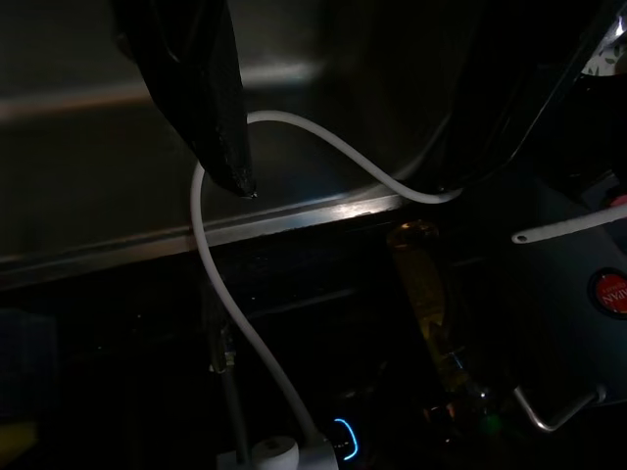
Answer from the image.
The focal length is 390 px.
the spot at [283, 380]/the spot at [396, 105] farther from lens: The spot at [396, 105]
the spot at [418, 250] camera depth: 51.1 cm
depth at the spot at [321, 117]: 46.6 cm
